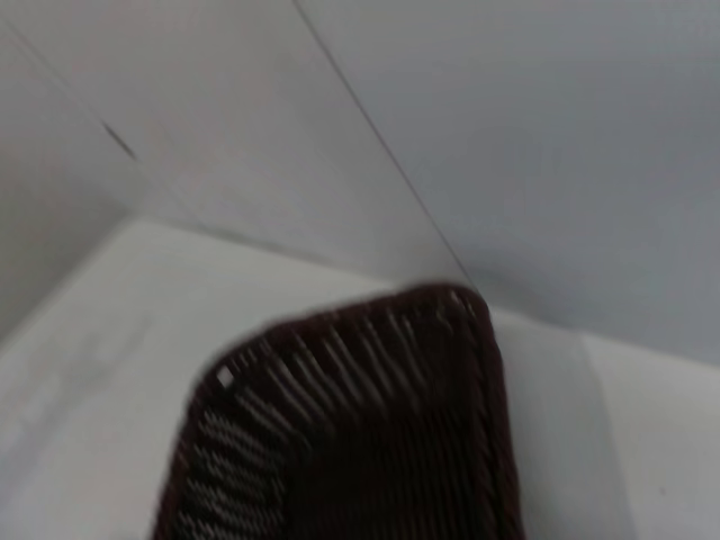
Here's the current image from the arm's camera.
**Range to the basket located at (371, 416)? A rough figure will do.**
49 centimeters

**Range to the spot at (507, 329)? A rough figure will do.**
50 centimeters

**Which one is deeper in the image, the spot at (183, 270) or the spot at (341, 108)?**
The spot at (183, 270)

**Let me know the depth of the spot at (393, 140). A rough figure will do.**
40 centimeters

